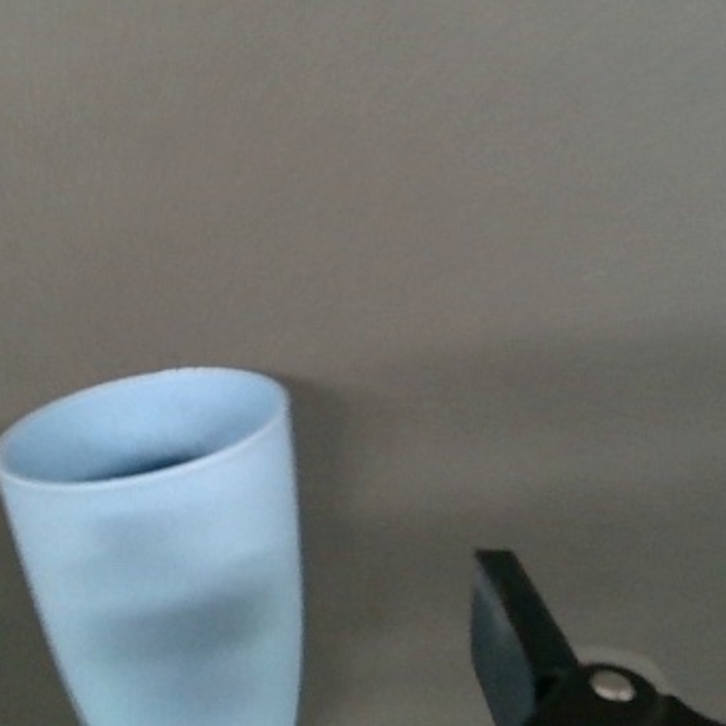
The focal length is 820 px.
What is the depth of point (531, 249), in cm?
26.5
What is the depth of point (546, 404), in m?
0.27
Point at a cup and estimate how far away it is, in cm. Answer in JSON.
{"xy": [147, 487], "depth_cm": 20.6}
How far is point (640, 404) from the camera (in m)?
0.27
